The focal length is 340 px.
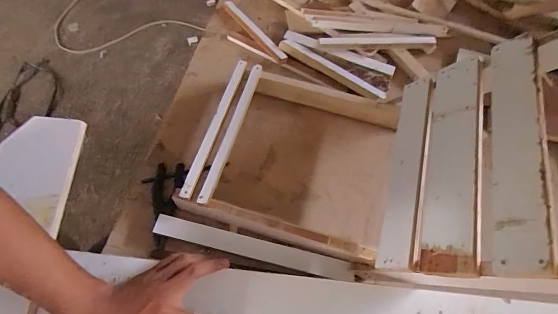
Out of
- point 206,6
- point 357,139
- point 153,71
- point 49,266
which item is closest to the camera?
point 49,266

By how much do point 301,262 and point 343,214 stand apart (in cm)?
11.7

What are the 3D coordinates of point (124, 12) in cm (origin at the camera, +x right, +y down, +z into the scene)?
(-87.7, -82.1, 195.6)

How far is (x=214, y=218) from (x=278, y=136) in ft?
0.666

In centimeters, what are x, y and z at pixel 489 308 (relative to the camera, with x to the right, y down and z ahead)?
(28.4, 20.5, 46.5)

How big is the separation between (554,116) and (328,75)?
0.445 m

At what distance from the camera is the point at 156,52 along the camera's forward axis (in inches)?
72.54

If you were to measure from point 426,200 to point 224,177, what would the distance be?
33.9cm

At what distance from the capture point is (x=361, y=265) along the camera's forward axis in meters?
0.515

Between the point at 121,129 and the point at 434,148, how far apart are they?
4.633 ft

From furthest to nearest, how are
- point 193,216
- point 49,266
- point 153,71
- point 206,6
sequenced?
point 206,6, point 153,71, point 193,216, point 49,266

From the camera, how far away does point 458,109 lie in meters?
0.503

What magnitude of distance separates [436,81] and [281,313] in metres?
0.437

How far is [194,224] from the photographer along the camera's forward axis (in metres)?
0.558

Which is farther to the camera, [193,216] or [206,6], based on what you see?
[206,6]

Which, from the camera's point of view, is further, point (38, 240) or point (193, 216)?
point (193, 216)

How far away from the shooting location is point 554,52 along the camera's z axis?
1.495 feet

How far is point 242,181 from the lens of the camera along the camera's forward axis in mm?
627

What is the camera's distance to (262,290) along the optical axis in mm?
487

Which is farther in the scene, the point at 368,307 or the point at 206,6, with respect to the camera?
the point at 206,6

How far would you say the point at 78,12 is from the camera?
1898 mm

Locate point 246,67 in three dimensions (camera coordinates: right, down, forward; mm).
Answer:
(-64, -177, 682)

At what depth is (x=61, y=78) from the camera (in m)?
1.700
